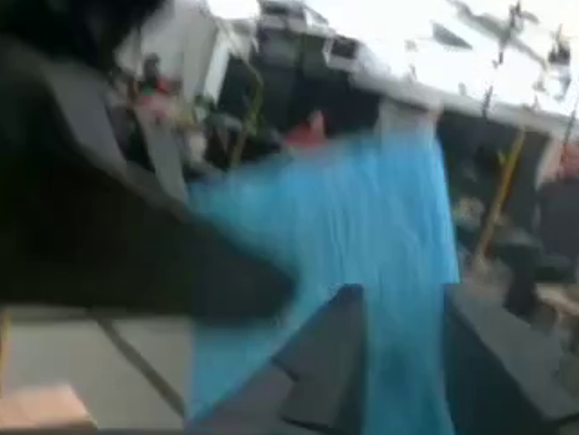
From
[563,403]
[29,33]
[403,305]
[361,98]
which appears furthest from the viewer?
[361,98]

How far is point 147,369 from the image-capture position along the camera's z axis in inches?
106.77

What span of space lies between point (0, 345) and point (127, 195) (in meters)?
1.122

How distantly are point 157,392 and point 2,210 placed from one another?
254.4 cm

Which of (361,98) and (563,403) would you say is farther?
(361,98)

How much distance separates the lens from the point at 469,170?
280.4cm

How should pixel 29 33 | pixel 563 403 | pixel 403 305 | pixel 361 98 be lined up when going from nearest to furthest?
pixel 563 403, pixel 403 305, pixel 29 33, pixel 361 98

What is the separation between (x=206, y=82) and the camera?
529.3 cm

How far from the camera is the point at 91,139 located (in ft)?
0.448

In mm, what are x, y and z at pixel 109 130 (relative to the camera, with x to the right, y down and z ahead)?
(-43, -21, 146)

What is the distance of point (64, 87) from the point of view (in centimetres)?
13.9

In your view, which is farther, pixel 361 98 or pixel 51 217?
pixel 361 98

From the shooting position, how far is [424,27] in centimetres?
469.3

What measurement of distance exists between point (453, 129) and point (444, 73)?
193.7cm

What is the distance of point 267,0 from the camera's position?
5139 millimetres

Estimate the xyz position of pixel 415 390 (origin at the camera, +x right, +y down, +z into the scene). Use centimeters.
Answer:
(2.5, 3.4, 11.4)

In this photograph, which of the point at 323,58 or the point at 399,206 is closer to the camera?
the point at 399,206

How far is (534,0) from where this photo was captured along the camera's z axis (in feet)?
13.507

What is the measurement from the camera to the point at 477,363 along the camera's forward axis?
81 millimetres

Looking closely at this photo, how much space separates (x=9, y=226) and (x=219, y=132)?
16.806 ft

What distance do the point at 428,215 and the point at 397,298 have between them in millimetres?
18

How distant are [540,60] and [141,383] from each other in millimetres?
3518

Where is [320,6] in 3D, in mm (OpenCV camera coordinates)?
(274, -1817, 4983)
